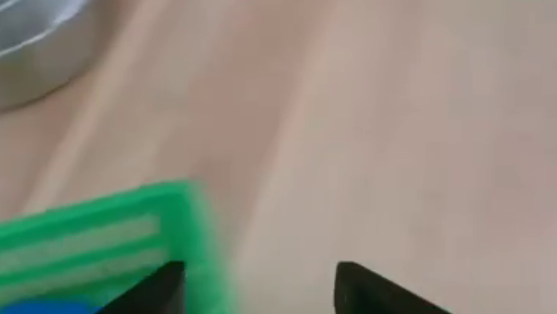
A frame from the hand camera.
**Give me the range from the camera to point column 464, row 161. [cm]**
23.6

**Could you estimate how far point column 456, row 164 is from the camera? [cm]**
23.4

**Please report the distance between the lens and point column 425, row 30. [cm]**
26.9

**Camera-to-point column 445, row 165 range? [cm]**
23.3

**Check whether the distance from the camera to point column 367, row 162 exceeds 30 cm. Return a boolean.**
false

